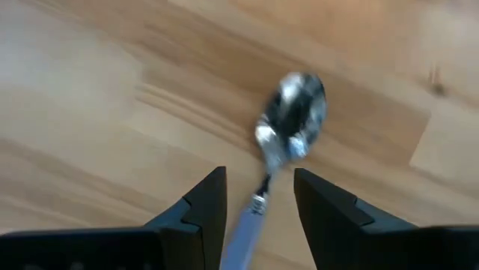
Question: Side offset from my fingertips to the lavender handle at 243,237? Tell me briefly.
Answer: Measured left/right from the fingertips, the lavender handle at 243,237 sits 0.010 m to the left.

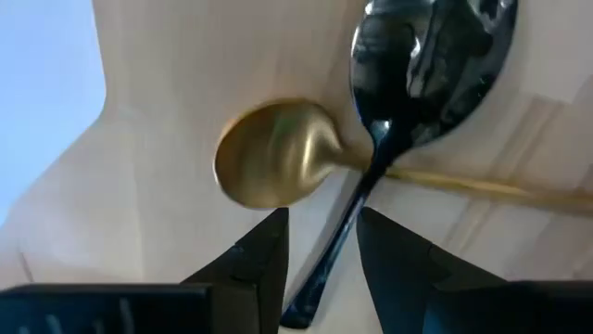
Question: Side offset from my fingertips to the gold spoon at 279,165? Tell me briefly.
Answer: Measured left/right from the fingertips, the gold spoon at 279,165 sits 0.016 m to the left.

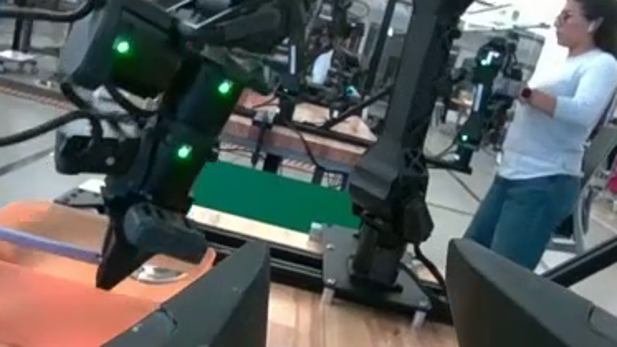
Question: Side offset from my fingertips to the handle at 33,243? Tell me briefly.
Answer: Measured left/right from the fingertips, the handle at 33,243 sits 0.259 m to the left.

